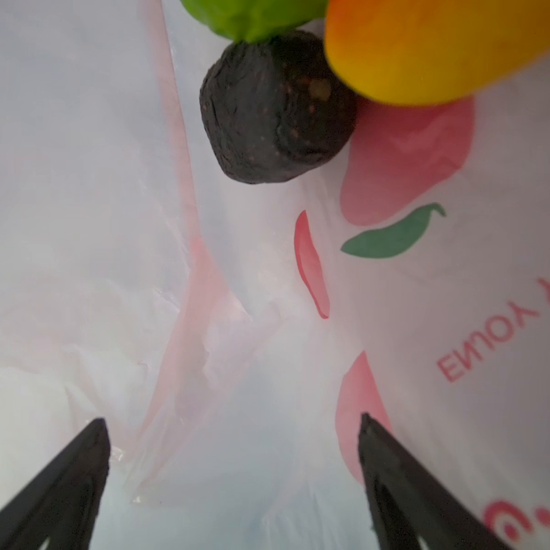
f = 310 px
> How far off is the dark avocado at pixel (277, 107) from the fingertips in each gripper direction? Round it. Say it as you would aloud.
right by one centimetre, up by nine centimetres, forward by six centimetres
